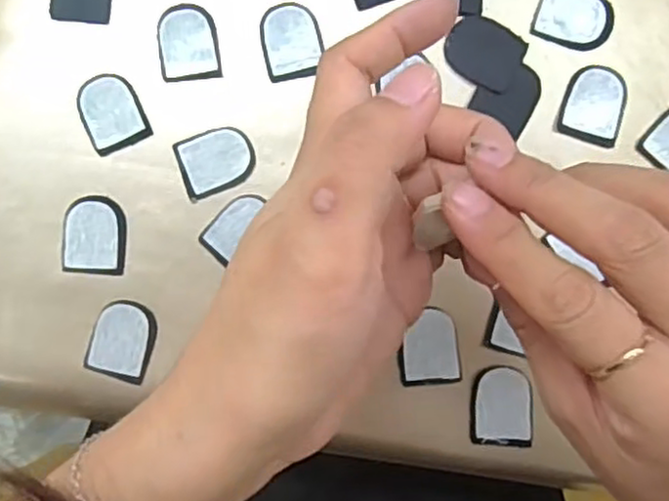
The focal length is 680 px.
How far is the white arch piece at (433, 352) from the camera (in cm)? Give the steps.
Opposite edges: (430, 307), (430, 384)
Actual span ≈ 3.4 cm
Apparent span = 384 − 307 = 77 px
Depth = focal length × actual span / apparent span = 680 × 3.4 / 77 = 30.0 cm
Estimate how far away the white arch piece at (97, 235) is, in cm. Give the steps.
Opposite edges: (93, 195), (93, 274)
Actual span ≈ 3.5 cm
Apparent span = 274 − 195 = 79 px
Depth = focal length × actual span / apparent span = 680 × 3.5 / 79 = 30.1 cm
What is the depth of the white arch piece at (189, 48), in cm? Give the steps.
Opposite edges: (189, 5), (189, 80)
Actual span ≈ 3.4 cm
Apparent span = 80 − 5 = 75 px
Depth = focal length × actual span / apparent span = 680 × 3.4 / 75 = 30.8 cm
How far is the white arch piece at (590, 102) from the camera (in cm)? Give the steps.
Opposite edges: (606, 68), (582, 141)
Actual span ≈ 3.5 cm
Apparent span = √((606 − 582)² + (141 − 68)²) = 77 px
Depth = focal length × actual span / apparent span = 680 × 3.5 / 77 = 30.9 cm
